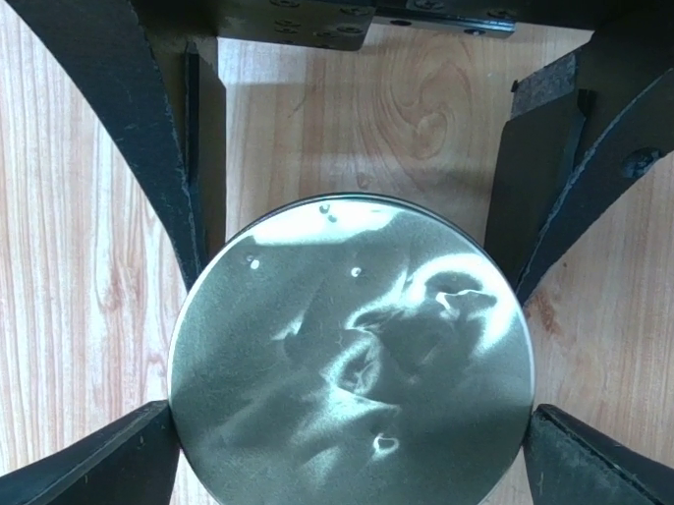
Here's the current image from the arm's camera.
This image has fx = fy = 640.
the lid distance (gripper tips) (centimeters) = 1.6
